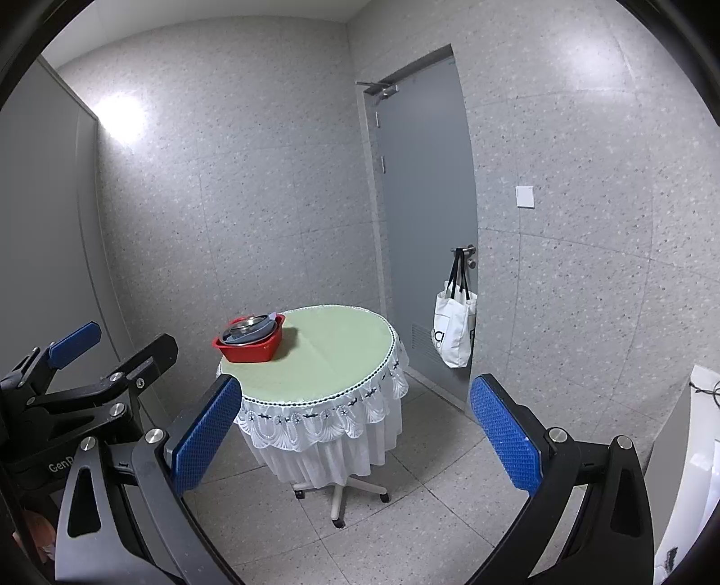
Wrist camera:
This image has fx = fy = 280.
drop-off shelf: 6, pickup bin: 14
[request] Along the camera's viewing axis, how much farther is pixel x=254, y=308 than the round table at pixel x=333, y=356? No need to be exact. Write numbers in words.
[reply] Ninety-one centimetres
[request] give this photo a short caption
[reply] round table in a grey room
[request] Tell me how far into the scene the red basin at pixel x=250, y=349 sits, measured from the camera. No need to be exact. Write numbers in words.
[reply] Seventy-eight centimetres
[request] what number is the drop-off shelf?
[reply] the drop-off shelf is number 6.
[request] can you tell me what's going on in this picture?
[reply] a robot gripper's view of a small room with a cloth-covered round table holding a red container of dishes, and a bag hanging from a door handle.
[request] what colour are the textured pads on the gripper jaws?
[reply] the pads are blue.
